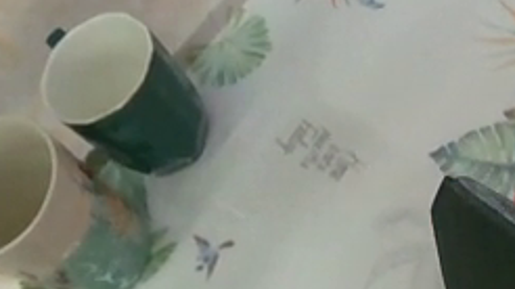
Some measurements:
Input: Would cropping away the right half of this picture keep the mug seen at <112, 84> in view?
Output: Yes
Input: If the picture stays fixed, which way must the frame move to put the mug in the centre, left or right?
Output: Left
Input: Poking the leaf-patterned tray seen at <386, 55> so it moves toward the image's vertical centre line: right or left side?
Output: Right
